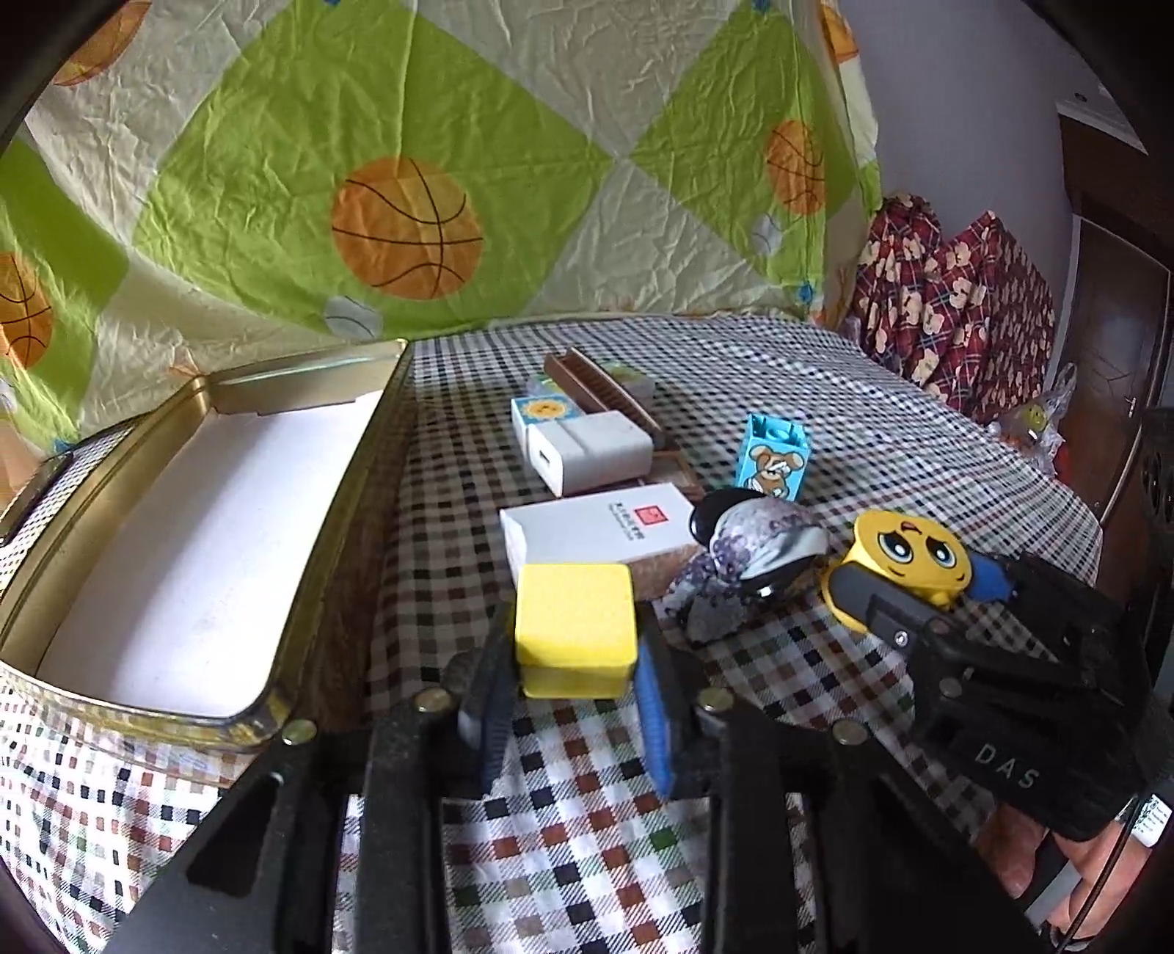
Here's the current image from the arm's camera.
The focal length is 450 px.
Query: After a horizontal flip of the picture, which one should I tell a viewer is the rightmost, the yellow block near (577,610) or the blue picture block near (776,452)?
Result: The yellow block
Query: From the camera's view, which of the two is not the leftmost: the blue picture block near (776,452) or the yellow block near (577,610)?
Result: The blue picture block
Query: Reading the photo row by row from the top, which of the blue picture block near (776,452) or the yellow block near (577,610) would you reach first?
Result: The blue picture block
